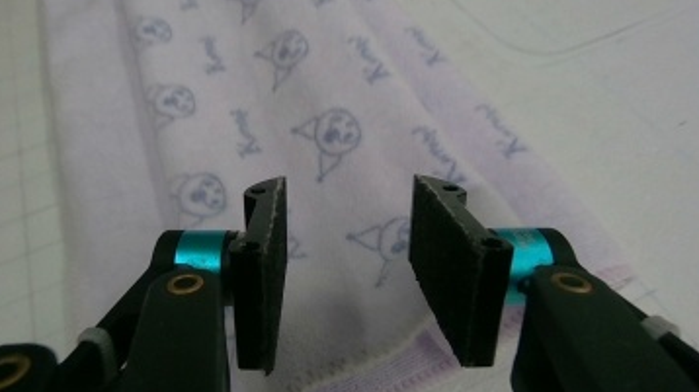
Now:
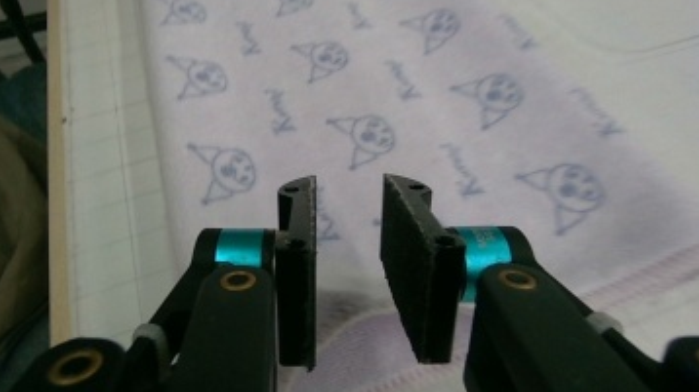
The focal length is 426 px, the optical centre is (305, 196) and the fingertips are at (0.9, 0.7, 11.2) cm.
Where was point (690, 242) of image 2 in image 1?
[603, 266]
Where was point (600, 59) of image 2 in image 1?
[516, 64]
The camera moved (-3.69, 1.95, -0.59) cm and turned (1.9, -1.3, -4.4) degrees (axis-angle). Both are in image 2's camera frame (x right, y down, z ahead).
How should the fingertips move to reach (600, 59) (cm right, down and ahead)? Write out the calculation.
Same point in image 1: (516, 64)
Lens distortion: small
With the camera's turn undone = (516, 64) rotated by (-1.9, 1.3, 4.4) degrees = (535, 95)
Shift in x = 535 - 600 = -65 px
Pixels from centre = 535 - 305 = 230 px
Depth = (focal length * move right - pixels from centre * move ahead) / shift = (426 * (-3.69) - 230 * (-0.59)) / (-65) = (-1571.94 - (-135.7)) / (-65) = -1436.24 / (-65) = 22.1 cm
Right of the camera ~ 15.5 cm
Down from the camera ~ -7.2 cm
From the fingertips = (right, down, depth) - fingertips = (15.5, -7.2, 22.1) - (0.9, 0.7, 11.2) = (14.6, -7.9, 10.9) cm
Would the fingertips close on that exact spot? no
